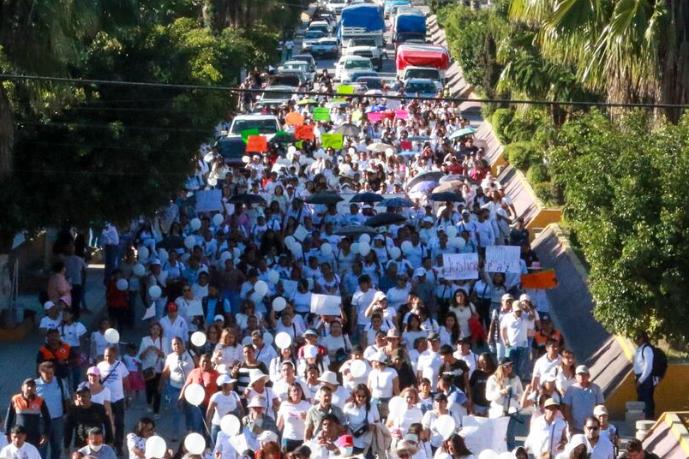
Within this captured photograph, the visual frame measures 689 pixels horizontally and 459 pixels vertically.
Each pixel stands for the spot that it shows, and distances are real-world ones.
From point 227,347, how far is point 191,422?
3.96 ft

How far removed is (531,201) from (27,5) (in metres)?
15.9

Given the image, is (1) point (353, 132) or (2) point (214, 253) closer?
(2) point (214, 253)

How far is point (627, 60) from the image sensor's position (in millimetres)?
23717

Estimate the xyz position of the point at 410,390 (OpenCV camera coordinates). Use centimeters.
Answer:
(69, 168, 1806)

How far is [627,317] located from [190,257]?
939 centimetres

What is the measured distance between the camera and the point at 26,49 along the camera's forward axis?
25.4m

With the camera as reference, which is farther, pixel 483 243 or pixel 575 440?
pixel 483 243

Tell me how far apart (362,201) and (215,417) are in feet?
55.8

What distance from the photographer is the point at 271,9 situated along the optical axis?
71.9 metres

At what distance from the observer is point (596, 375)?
2376cm

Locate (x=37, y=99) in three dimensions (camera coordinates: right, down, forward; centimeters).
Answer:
(-467, -197, 2629)

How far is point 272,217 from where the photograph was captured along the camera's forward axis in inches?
1236

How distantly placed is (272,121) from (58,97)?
25.3 metres

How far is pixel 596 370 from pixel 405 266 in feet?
12.5

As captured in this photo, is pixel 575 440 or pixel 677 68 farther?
pixel 677 68

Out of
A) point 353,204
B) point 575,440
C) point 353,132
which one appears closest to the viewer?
point 575,440

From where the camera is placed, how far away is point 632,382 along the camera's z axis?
2241cm

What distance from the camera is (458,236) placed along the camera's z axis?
29.2 metres

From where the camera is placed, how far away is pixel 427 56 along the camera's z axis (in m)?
72.4

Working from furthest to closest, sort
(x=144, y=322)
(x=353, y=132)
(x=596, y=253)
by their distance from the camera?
(x=353, y=132)
(x=144, y=322)
(x=596, y=253)

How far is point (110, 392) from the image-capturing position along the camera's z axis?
19408 mm

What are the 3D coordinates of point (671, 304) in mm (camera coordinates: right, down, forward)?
(3728, 855, 19642)
